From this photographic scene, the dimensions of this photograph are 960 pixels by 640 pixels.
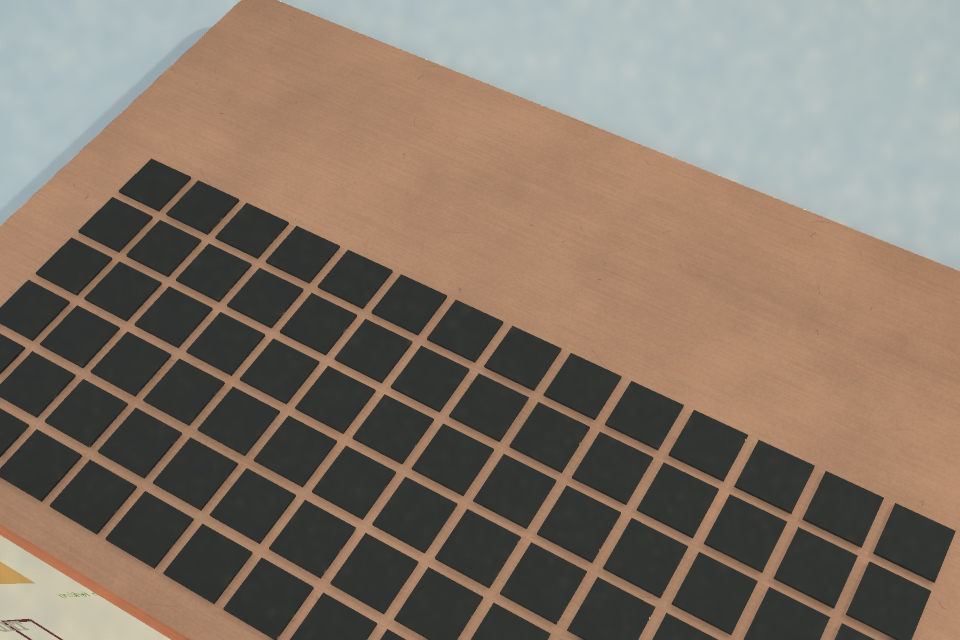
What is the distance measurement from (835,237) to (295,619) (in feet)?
0.64

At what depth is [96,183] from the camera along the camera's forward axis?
39.9 centimetres

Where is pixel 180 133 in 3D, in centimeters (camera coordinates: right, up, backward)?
(-9.8, 6.1, -41.2)

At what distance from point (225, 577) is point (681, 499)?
4.65 inches

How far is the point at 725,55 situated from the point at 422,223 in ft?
0.45

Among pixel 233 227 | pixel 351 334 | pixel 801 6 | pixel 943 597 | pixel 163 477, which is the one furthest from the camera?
pixel 801 6

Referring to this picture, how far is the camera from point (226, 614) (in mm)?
312

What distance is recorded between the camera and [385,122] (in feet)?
1.36

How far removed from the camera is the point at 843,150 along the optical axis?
1.375 ft

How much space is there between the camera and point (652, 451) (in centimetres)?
33.8

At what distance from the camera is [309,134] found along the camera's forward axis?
1.347 ft

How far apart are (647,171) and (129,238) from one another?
0.16 metres

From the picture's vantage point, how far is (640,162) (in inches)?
15.78

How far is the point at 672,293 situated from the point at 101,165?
0.18m

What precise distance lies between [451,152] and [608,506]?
0.14m

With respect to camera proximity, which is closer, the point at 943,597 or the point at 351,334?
the point at 943,597

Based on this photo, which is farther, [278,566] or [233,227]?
[233,227]

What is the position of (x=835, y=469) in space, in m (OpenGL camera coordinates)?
(0.094, -0.040, -0.334)

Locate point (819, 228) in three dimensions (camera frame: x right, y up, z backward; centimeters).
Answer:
(10.3, 2.8, -38.3)

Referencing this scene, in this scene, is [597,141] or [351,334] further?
[597,141]

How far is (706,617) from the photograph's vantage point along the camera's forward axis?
0.31 metres

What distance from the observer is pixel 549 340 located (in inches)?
14.18

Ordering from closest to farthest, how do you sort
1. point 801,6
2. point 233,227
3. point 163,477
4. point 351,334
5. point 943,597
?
1. point 943,597
2. point 163,477
3. point 351,334
4. point 233,227
5. point 801,6
